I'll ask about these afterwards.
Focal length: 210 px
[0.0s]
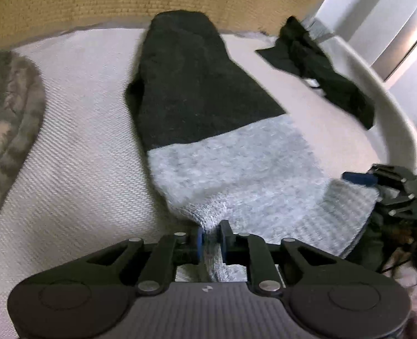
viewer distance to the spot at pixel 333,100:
48.8 cm
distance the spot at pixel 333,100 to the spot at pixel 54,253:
67.0 cm
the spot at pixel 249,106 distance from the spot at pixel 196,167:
12.8 cm
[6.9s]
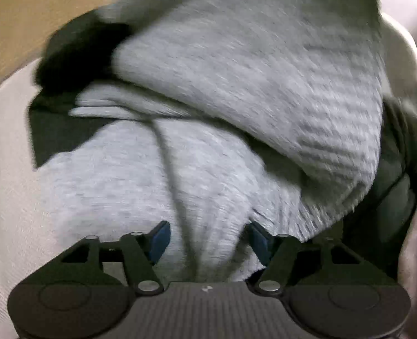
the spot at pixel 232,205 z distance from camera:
15.0 cm
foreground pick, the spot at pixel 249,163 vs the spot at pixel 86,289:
The spot at pixel 86,289
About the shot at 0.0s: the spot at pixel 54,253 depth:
12.8 cm
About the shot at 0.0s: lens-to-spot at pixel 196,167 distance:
19.7 cm
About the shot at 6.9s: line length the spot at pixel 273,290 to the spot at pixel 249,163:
11.3 cm
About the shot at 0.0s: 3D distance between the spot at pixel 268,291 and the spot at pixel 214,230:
8.4 cm
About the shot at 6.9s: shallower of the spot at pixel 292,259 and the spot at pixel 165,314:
The spot at pixel 165,314
